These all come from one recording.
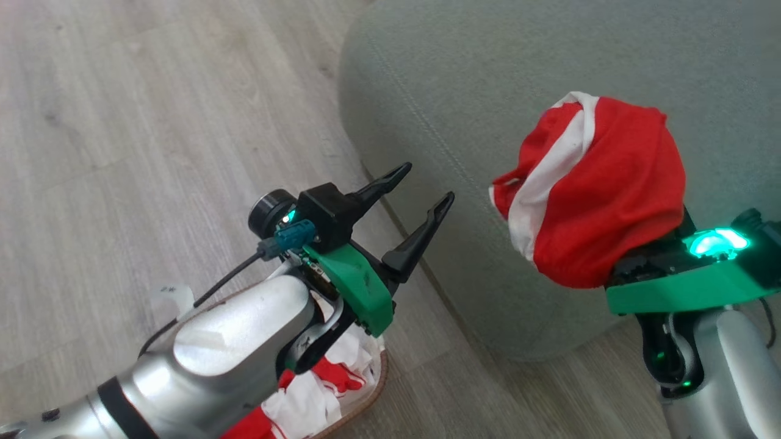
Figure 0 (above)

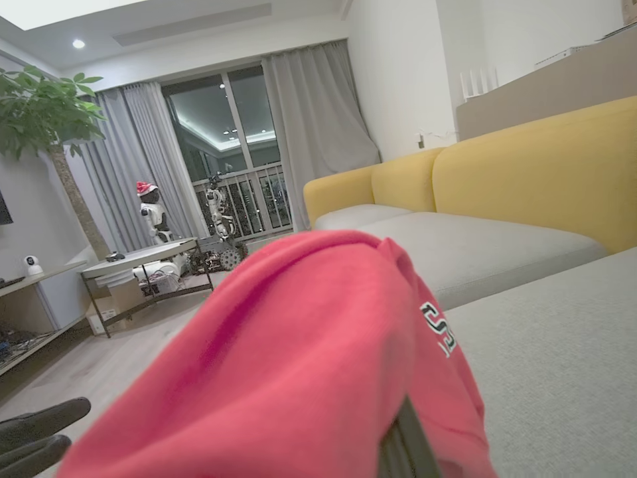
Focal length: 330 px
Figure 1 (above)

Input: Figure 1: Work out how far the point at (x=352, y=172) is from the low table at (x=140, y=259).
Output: around 6 feet
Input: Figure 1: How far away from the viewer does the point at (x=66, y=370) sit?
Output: around 6 feet
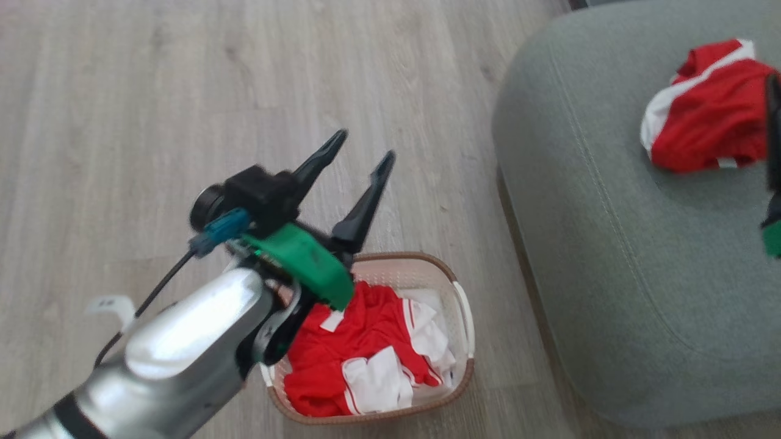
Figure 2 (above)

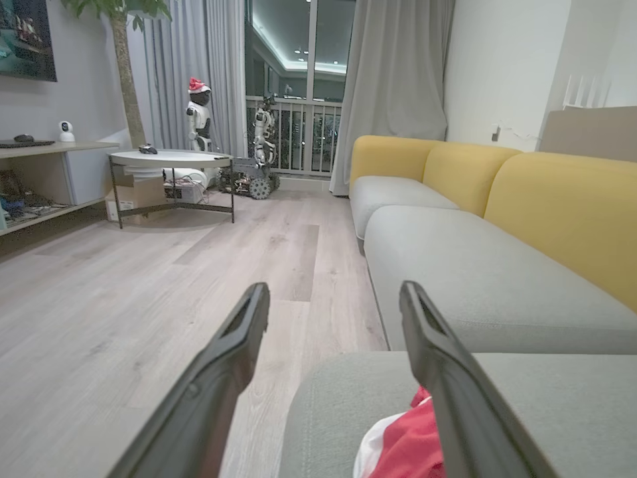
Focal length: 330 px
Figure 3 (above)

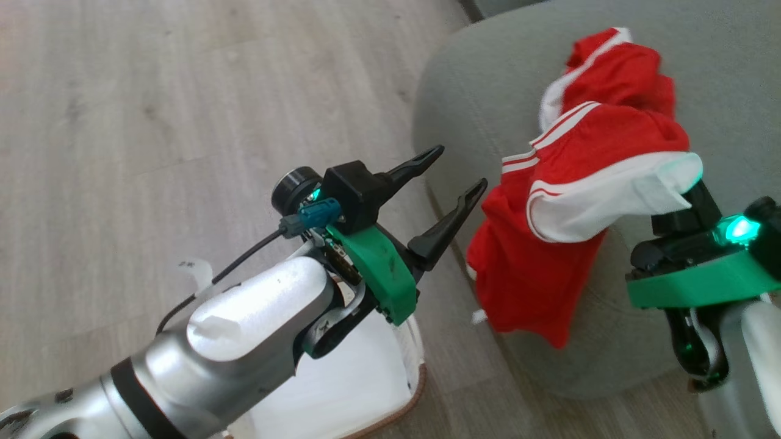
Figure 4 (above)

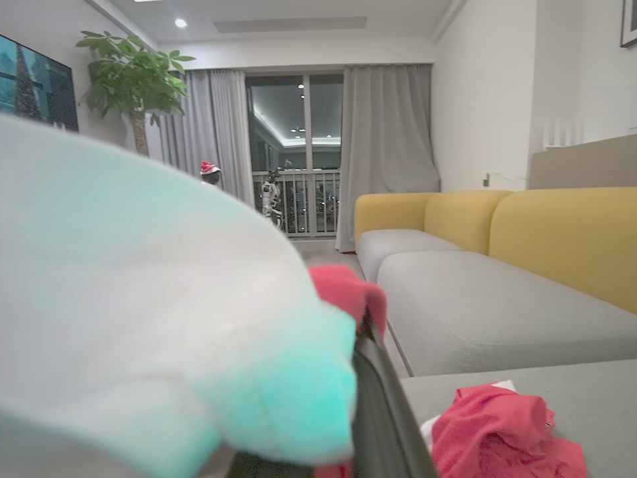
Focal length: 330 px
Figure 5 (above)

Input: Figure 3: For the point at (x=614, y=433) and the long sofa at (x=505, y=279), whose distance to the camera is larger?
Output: the long sofa at (x=505, y=279)
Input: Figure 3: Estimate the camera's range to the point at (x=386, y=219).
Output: around 5 feet
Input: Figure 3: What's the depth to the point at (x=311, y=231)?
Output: around 8 feet
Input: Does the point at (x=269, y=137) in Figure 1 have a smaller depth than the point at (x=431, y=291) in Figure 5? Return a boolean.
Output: false
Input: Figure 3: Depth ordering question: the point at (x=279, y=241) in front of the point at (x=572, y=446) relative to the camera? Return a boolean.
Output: false
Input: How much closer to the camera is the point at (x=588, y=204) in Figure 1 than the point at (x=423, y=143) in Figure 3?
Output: 6 feet
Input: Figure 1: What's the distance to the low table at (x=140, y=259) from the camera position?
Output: around 7 feet
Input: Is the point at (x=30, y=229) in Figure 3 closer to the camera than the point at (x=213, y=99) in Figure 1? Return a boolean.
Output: true
